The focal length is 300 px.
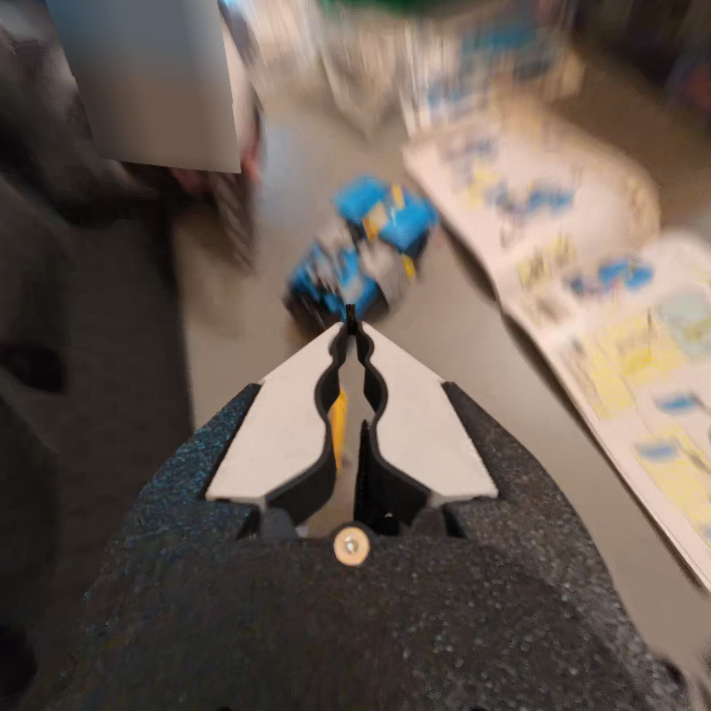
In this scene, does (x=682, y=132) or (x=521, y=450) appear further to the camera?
(x=682, y=132)

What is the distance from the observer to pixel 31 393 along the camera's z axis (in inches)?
8.98

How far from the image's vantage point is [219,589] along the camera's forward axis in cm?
4.6

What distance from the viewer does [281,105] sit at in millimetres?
352

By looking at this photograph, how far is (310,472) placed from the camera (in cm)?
6.8

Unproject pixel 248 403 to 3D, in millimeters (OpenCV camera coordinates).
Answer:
(-31, 14, 87)

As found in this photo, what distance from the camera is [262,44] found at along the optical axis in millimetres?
359

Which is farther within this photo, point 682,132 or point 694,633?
point 682,132

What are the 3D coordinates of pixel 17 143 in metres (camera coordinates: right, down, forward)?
(-0.298, -0.187, 0.263)

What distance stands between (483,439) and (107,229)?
390 mm

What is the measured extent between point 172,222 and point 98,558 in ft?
0.991

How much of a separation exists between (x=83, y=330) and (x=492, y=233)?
0.351m

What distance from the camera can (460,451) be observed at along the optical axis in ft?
0.239

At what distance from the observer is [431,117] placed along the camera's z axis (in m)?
0.304

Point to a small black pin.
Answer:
(351, 316)

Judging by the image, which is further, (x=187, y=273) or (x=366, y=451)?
(x=187, y=273)

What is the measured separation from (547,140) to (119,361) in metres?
0.408

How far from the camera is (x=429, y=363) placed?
22.2 cm
